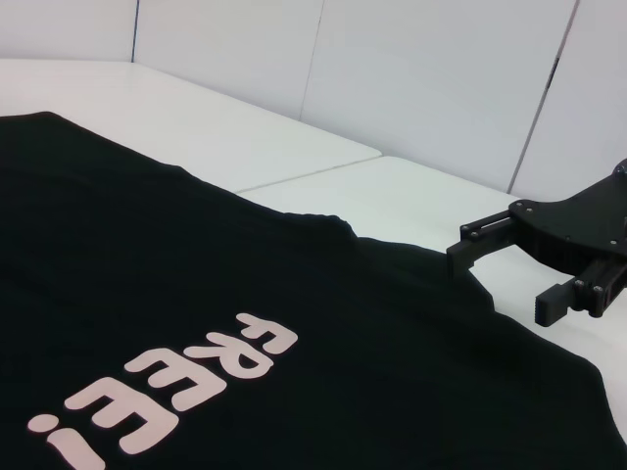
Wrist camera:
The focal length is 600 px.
Question: From where this photo was taken, how far away is the spot at pixel column 374, row 368 (cm)?
Answer: 38.1 centimetres

Question: Distance from camera: which is greater, the spot at pixel column 267, row 417 or the spot at pixel column 384, row 259?
Answer: the spot at pixel column 384, row 259

Question: Is the spot at pixel column 93, row 134 less than 170 centimetres from the camera?
Answer: yes

